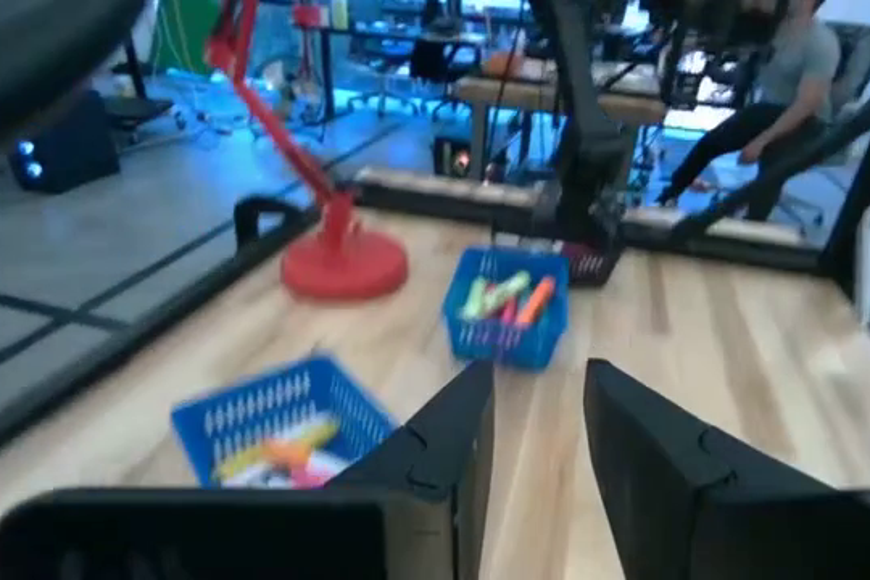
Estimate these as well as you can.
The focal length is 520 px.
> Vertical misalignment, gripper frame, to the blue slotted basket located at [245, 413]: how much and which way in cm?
A correction of 15.0 cm down.
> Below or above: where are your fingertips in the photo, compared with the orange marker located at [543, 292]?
The fingertips appear below the orange marker located at [543, 292] in the photo.
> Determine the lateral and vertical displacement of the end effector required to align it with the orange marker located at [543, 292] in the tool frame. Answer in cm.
It's 3.9 cm right and 12.8 cm down.
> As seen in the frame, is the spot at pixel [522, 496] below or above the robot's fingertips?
In the frame, the spot at pixel [522, 496] is below the robot's fingertips.
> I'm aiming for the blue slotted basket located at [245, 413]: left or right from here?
Easy: left.
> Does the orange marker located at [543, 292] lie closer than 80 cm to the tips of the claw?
yes
